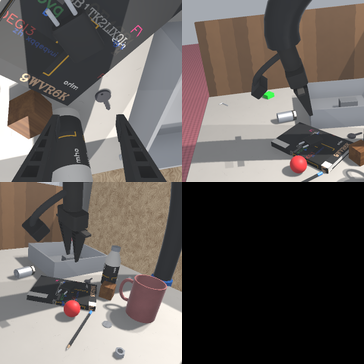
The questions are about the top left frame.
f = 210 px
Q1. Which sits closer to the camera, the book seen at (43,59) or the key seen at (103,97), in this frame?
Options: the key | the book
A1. the book

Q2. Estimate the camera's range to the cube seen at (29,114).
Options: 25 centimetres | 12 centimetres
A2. 25 centimetres

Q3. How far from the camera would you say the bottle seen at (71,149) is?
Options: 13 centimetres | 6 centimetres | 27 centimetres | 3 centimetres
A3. 27 centimetres

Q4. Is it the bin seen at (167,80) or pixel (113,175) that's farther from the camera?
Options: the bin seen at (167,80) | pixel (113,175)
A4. pixel (113,175)

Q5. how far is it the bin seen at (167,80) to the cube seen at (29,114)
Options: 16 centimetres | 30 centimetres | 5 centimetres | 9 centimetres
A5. 16 centimetres

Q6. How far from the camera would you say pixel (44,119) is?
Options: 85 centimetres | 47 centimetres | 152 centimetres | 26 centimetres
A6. 26 centimetres

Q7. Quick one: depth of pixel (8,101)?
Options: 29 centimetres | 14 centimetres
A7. 29 centimetres

